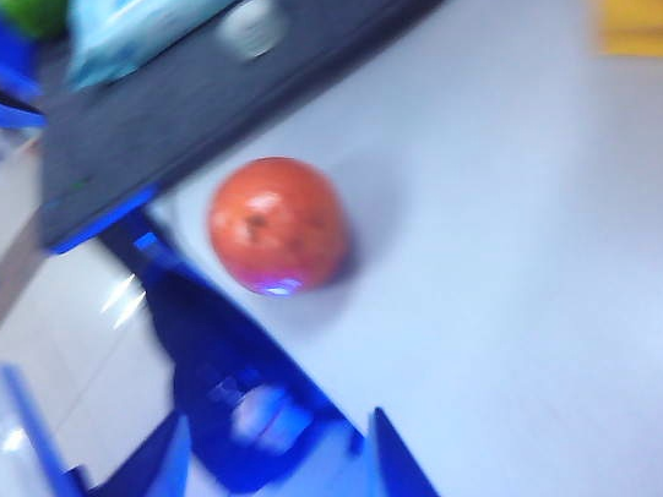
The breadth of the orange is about 2.9 inches.
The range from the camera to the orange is 11.1 inches.
